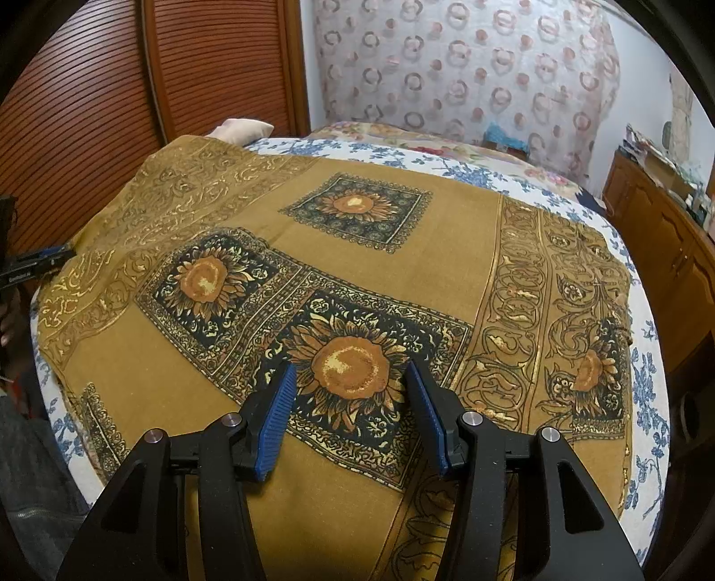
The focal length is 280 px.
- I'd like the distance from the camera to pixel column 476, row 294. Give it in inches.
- The depth is 5.9 inches.
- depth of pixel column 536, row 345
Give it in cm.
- About 12.3 centimeters.
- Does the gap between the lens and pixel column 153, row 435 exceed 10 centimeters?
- Nope
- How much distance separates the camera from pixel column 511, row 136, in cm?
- I'd say 143.4 centimeters.
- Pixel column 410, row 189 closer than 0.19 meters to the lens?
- Nope
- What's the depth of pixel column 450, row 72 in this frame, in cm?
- Around 133.4 centimeters.
